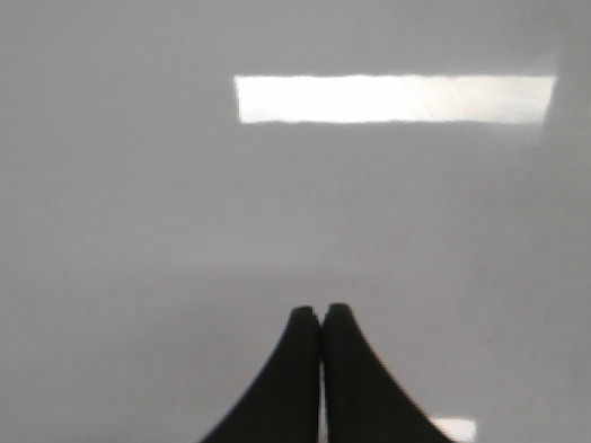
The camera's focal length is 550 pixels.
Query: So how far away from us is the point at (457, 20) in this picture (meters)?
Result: 0.21 meters
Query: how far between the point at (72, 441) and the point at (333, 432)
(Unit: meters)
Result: 0.13 meters
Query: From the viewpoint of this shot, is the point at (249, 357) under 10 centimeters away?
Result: No
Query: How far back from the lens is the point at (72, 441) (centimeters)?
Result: 18 centimeters
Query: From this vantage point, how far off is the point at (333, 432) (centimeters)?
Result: 7 centimeters
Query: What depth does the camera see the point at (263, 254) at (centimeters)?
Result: 19 centimeters
